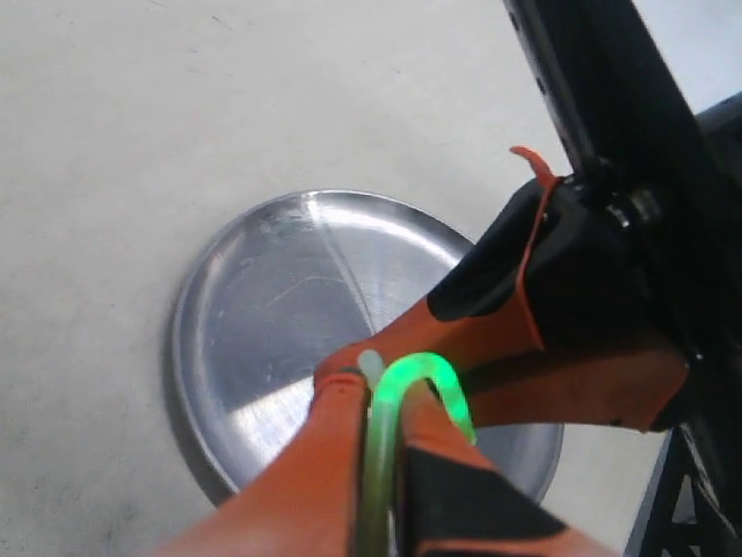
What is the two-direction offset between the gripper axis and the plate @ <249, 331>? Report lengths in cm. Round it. 8 cm left; 10 cm down
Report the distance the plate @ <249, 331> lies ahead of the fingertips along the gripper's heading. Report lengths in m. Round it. 0.23 m
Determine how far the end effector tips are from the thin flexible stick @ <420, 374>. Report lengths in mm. 22 mm
